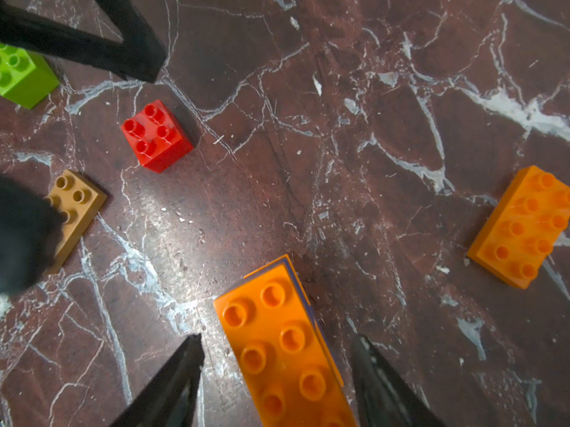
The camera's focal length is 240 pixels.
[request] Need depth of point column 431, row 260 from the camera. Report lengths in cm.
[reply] 16.0
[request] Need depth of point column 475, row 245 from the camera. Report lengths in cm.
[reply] 15.5
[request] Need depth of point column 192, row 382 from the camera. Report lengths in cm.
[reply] 7.6
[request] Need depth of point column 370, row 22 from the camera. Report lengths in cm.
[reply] 17.5
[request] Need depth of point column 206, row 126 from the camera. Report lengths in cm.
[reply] 17.3
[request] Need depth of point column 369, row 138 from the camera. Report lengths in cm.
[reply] 16.8
